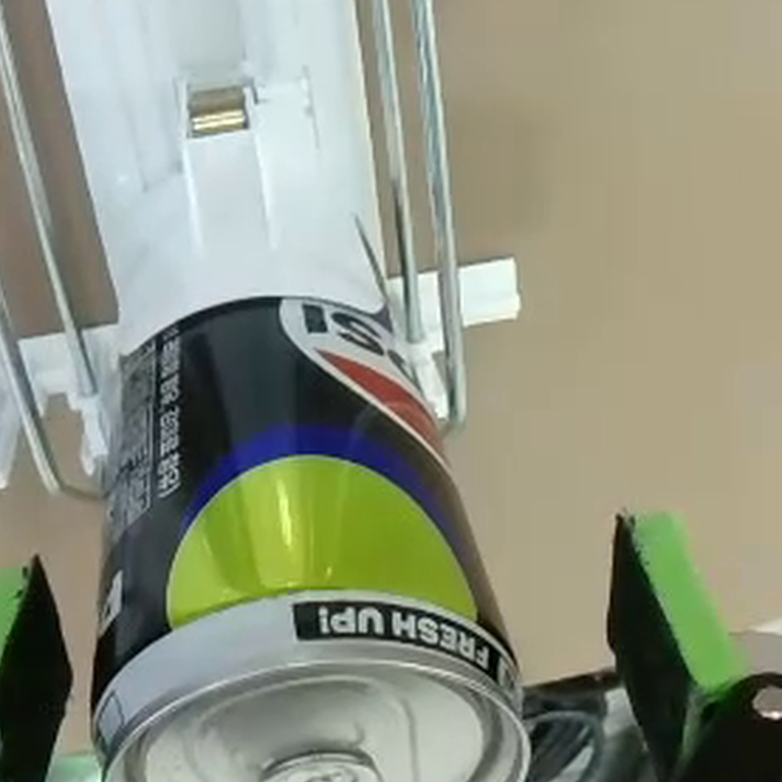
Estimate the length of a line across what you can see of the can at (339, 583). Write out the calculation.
Real size: about 5.1 cm
Opposite edges: (100, 629), (477, 557)
Size in the image = sqrt((477 - 100)^2 + (629 - 557)^2) = 384 px
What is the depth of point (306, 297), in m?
0.172
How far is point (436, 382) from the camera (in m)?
0.272
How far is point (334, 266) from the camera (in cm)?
18.8
